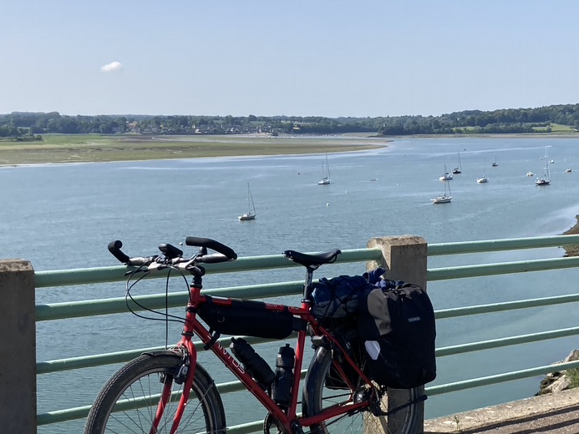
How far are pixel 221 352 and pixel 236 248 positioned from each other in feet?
126

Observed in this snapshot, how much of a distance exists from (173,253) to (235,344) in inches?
23.8

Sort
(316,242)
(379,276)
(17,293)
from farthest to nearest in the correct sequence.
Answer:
(316,242) > (379,276) > (17,293)

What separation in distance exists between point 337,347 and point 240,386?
57cm

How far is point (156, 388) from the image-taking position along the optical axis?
451 cm

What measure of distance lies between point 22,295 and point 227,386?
1.27m

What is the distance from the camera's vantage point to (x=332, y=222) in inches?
2327

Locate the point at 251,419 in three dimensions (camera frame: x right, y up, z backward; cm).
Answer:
(-63, -338, -1536)

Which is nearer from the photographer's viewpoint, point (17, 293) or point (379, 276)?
point (17, 293)

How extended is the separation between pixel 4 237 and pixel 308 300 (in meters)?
54.0

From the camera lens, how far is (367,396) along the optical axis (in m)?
5.20

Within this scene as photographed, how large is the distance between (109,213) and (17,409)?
6928 centimetres

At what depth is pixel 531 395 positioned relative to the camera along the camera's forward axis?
23071 mm

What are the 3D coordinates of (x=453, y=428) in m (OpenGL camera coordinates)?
(1.09, -1.42, -6.08)

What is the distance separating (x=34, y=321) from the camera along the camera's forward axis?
14.6ft

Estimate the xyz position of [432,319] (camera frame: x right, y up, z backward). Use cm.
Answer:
(77, -55, -495)

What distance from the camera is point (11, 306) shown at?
434cm

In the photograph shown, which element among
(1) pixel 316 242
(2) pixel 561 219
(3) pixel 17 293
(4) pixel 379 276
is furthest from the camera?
(2) pixel 561 219

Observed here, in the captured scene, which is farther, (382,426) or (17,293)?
(382,426)

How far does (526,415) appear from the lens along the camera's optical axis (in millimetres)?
6407

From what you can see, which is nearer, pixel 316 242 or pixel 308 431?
pixel 308 431

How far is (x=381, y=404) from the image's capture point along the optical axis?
5322 millimetres

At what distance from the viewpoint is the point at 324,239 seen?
48590 millimetres
